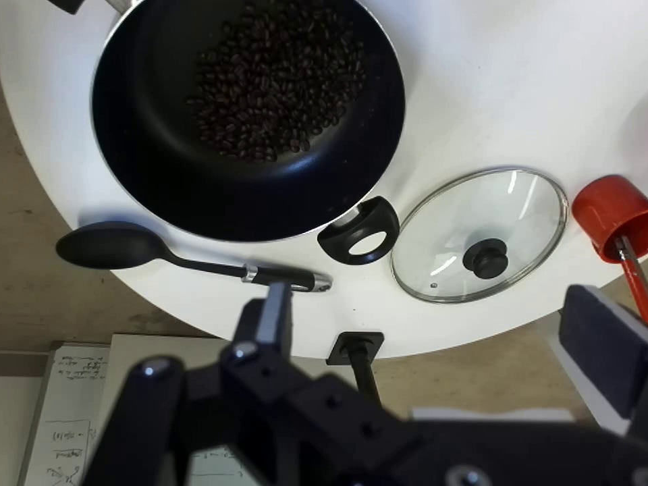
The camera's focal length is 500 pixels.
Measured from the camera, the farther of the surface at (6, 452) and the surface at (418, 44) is the surface at (6, 452).
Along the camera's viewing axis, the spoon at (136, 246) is 57.8 centimetres out.
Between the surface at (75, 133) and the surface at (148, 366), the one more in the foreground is the surface at (148, 366).
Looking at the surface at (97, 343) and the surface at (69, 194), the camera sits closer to the surface at (69, 194).
